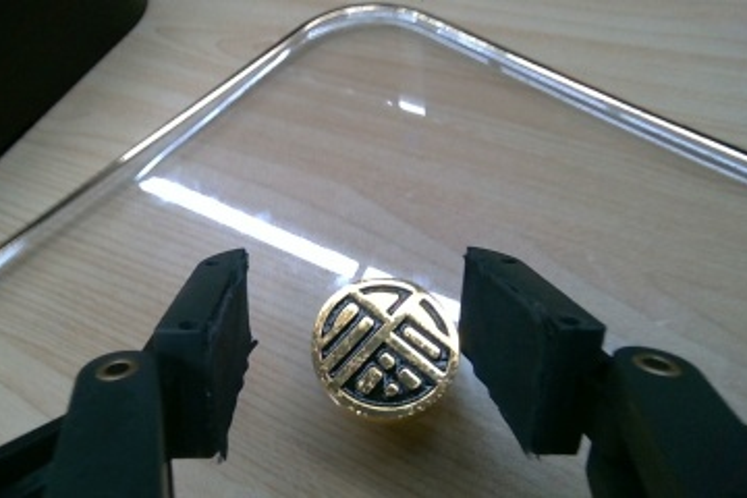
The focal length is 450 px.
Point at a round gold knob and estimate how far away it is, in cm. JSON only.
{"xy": [386, 335], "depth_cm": 10.6}
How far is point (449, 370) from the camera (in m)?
0.084
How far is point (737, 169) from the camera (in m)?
0.144
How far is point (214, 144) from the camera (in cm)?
18.1
